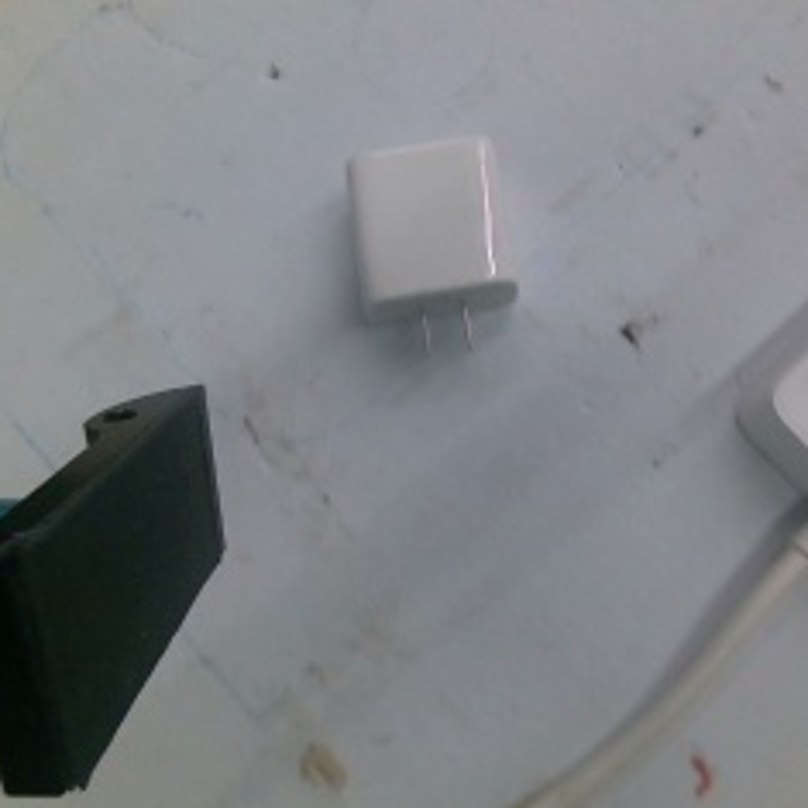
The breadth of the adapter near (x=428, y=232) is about 42 mm.
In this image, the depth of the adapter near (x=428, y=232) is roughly 222 mm.
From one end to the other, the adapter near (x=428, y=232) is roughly 63 mm.
